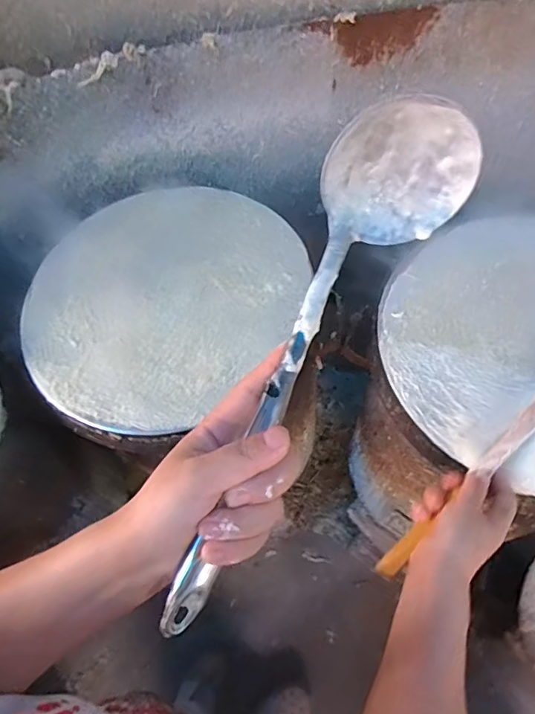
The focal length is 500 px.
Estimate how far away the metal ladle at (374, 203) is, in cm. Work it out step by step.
Opposite edges: (478, 131), (159, 622)
Actual span: about 34.7 cm
Span in pixels = sqrt((478 - 159)^2 + (622 - 131)^2) = 586 px
Depth = focal length * actual span / span in pixels = 500 * 34.7 / 586 = 29.6 cm
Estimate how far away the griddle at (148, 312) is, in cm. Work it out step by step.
Opposite edges: (21, 310), (299, 310)
Actual span: about 36.1 cm
Span in pixels = 299 - 21 = 278 px
Depth = focal length * actual span / span in pixels = 500 * 36.1 / 278 = 64.9 cm
